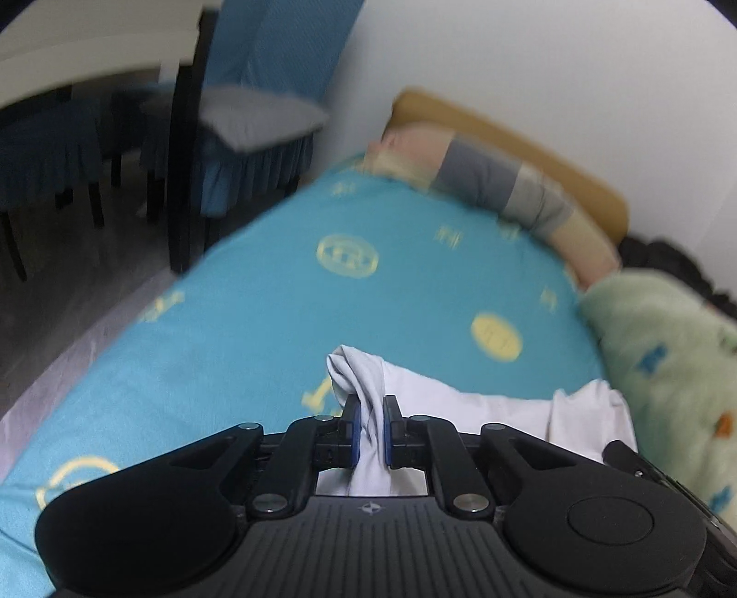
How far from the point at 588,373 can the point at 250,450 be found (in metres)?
0.493

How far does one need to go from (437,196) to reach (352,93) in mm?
655

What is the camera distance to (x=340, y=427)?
0.107 m

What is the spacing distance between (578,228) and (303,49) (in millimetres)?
907

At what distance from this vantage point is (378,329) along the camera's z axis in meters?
0.347

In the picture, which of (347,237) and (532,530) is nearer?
(532,530)

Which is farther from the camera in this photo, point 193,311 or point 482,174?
point 482,174

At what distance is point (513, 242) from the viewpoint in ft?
2.108

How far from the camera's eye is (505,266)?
55.5cm

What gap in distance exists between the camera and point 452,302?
42.6cm

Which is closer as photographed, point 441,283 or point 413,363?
point 413,363

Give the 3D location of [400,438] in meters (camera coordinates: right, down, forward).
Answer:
(0.009, 0.038, 0.104)

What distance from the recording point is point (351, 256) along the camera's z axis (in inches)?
16.82

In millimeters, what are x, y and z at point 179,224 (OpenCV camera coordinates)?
(-475, -234, 728)

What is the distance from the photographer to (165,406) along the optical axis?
219 mm

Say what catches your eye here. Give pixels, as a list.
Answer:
- white garment [465, 405]

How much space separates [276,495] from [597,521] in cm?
6.4

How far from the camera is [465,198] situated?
0.681 m
